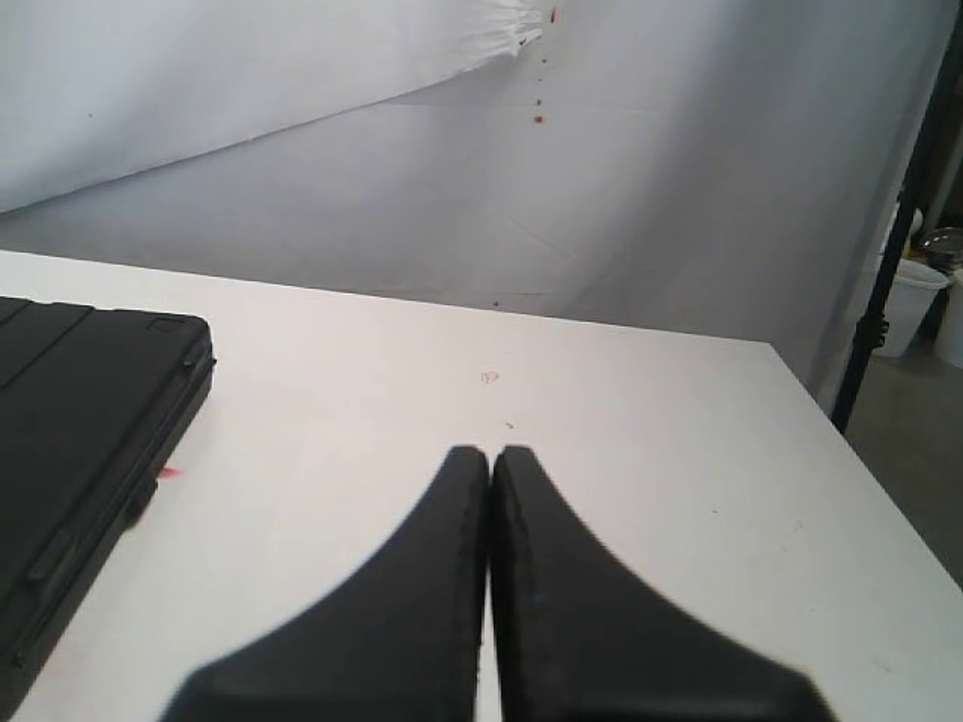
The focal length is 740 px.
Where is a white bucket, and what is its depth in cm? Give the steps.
Pixel: (914, 289)
Edges: (898, 356), (926, 267)
Apparent size = sqrt((926 - 898)^2 + (356 - 267)^2) = 93 px
Physical size ≈ 31.7 cm
Depth = focal length * physical size / apparent size = 740 * 31.7 / 93 = 252.2 cm
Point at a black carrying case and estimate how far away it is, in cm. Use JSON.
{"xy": [101, 387], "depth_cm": 41.5}
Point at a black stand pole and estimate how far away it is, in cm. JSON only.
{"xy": [870, 330], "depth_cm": 99.0}
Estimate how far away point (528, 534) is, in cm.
8.7
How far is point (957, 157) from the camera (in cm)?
296.8
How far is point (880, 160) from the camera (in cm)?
95.2
